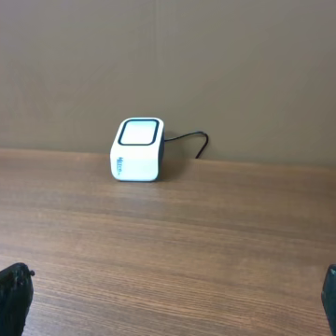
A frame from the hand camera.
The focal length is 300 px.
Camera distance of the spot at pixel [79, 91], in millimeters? I'd say 670 mm.
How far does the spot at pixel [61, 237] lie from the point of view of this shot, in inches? Depth: 16.6 in.
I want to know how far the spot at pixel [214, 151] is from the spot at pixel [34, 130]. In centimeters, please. Looks like 43.6 cm.
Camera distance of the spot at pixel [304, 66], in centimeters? It's 53.5 cm away.
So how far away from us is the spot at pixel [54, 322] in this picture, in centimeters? Its depth is about 29.8 cm.
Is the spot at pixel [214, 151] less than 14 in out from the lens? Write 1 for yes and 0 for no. 0
